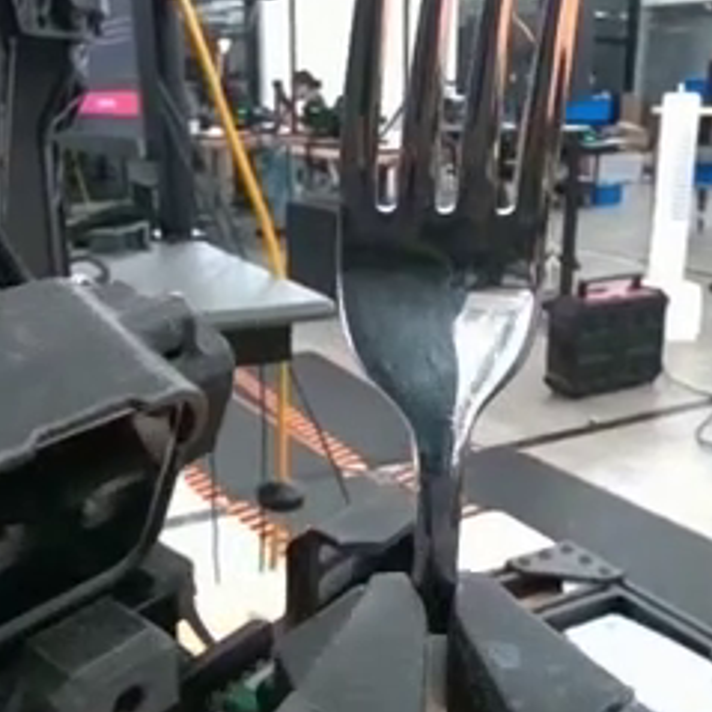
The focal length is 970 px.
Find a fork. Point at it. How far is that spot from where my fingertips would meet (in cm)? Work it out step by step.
Where the fingertips would meet: pixel (437, 611), depth ~ 10.9 cm
Fork: pixel (442, 263), depth ~ 10.0 cm
Forward = object depth - fingertip depth = 10.0 - 10.9 = -0.9 cm
Right of the fingertips ~ 0.0 cm
Down from the fingertips ~ -3.8 cm
Distance = sqrt(forward**2 + right**2 + down**2) = sqrt((-0.9)**2 + 0.0**2 + (-3.8)**2) = 3.9 cm
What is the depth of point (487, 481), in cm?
298.3
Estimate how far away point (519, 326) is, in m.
0.102
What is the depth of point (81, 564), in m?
0.175
